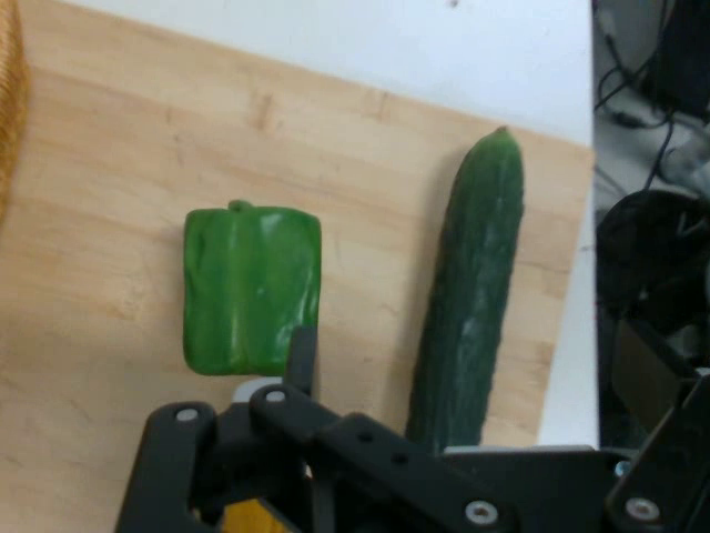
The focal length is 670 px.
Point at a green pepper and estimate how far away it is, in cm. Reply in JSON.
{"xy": [252, 289], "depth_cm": 29.4}
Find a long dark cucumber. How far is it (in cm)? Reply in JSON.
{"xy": [472, 289], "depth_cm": 31.9}
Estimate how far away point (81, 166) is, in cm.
36.7
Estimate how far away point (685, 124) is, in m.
1.094
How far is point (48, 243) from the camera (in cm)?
35.5
